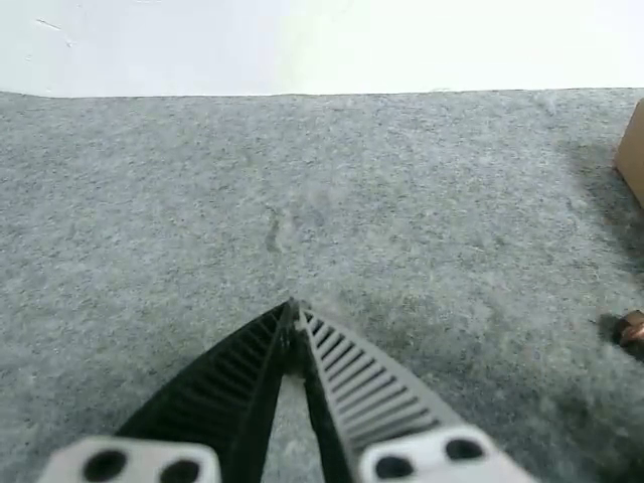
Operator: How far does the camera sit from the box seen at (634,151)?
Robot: 30.8 centimetres
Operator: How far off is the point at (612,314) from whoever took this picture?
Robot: 23.9 centimetres
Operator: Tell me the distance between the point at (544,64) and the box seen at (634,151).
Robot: 14.7 centimetres
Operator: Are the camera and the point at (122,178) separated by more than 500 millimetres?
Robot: no
